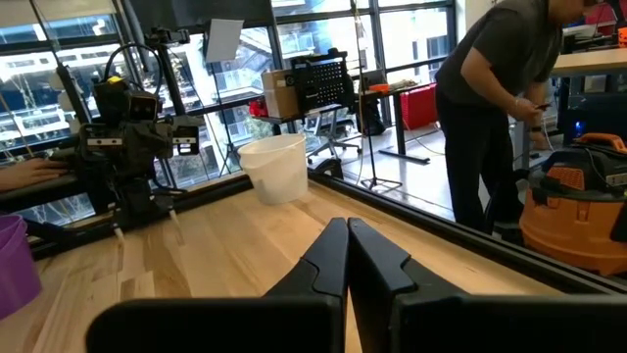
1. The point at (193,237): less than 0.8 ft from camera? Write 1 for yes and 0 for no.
0
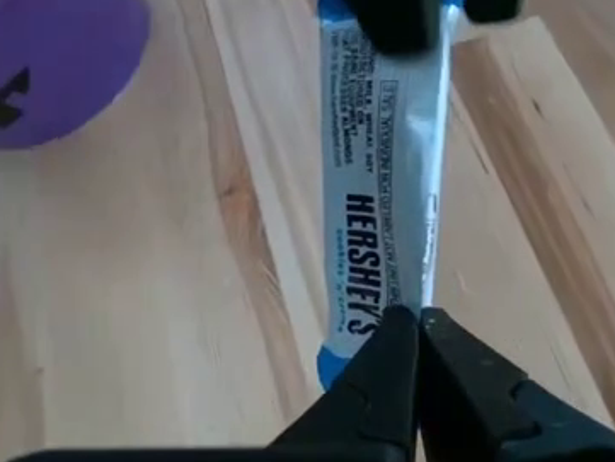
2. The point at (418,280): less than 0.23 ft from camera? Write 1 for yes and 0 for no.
0
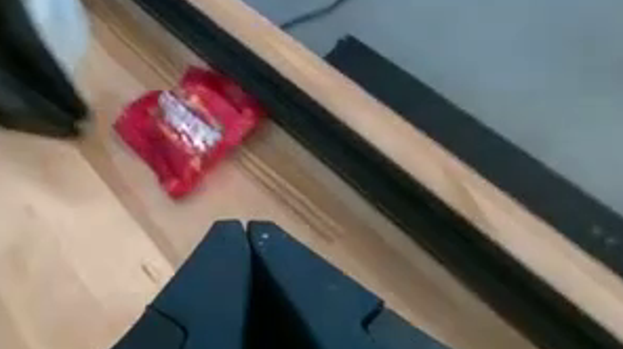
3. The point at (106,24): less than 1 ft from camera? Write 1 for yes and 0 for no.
0
